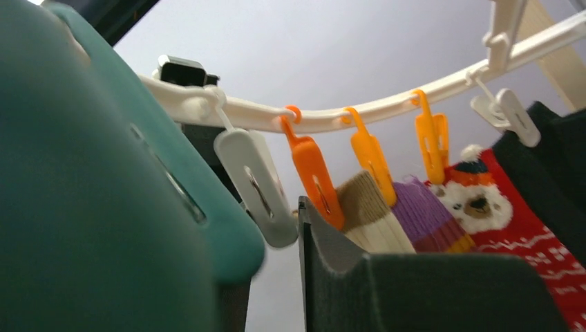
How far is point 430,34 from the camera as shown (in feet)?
1.804

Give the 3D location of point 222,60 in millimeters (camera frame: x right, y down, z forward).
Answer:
(-152, -233, 664)

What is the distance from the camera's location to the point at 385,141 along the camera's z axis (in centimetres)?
58.7

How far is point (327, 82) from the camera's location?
605mm

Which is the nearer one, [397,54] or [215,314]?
[215,314]

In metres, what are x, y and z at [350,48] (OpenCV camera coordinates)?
(0.120, -0.229, 0.588)

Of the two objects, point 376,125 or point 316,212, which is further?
point 376,125

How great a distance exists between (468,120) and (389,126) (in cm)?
14.1

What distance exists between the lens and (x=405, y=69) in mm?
565

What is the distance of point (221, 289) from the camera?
0.245 ft

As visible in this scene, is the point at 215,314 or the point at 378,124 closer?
the point at 215,314

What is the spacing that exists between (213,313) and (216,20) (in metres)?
0.709

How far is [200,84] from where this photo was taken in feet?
0.964

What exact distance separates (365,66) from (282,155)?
9.70 inches

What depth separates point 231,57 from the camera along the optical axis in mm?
657

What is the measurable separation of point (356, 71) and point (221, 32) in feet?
1.033

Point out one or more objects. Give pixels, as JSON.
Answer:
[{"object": "teal clip", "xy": [104, 173]}, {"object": "white clip", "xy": [256, 182]}]

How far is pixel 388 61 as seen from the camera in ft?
1.876
